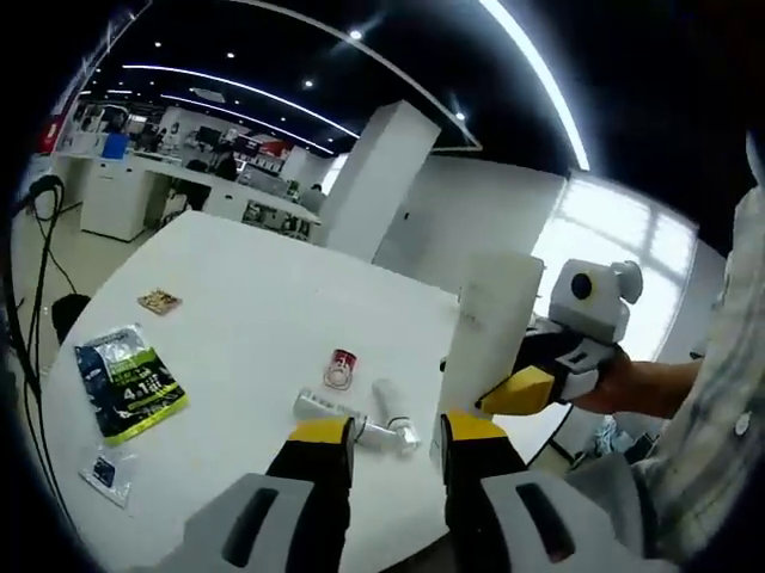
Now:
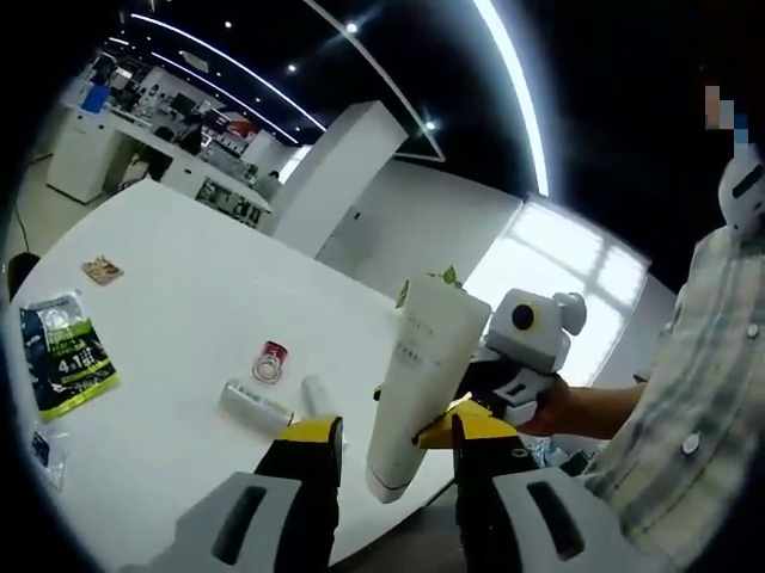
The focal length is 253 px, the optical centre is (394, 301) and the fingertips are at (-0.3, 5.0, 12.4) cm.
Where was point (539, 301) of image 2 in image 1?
[596, 269]
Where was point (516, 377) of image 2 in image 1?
[578, 347]
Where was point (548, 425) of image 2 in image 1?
[609, 400]
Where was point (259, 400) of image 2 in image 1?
[333, 407]
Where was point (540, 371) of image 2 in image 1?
[602, 342]
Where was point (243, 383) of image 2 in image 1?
[315, 392]
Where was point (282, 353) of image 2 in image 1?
[351, 360]
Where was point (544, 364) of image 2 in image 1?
[605, 334]
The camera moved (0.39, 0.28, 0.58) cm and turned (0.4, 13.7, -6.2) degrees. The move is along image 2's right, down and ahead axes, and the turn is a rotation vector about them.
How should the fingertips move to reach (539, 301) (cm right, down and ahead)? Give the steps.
In image 1: (596, 269)
Lens distortion: too large to triangulate
Depth by eye ≈ 19.2 cm
Right of the camera ≈ 12.5 cm
Down from the camera ≈ 0.0 cm
Offset = (right, down, depth) − fingertips = (12.5, 0.0, 19.2) − (-0.3, 5.0, 12.4) = (12.8, -5.0, 6.8) cm
Between the fingers? no
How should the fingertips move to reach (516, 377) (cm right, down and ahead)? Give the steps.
In image 1: (578, 347)
Lens distortion: too large to triangulate
Depth by eye ≈ 18.3 cm
Right of the camera ≈ 10.1 cm
Down from the camera ≈ 6.2 cm
Offset = (right, down, depth) − fingertips = (10.1, 6.2, 18.3) − (-0.3, 5.0, 12.4) = (10.4, 1.2, 5.9) cm
Between the fingers? no
